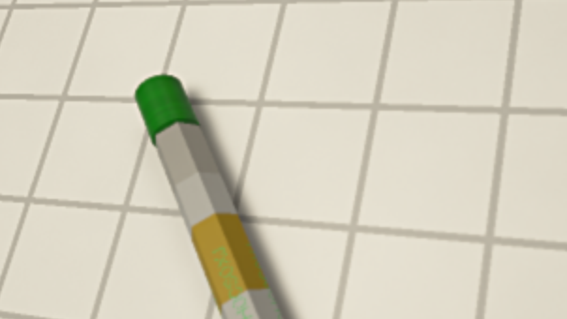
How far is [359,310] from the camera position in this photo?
12.8cm

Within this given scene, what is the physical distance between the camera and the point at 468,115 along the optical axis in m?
0.136

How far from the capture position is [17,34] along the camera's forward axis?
19.3 cm

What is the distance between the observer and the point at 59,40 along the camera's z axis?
0.612 ft

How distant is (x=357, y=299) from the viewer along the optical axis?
0.129 meters

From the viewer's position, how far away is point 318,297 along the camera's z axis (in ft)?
0.434

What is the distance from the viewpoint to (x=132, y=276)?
0.492 ft

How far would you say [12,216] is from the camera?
0.169 m

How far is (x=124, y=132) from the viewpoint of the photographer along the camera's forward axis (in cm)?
16.7
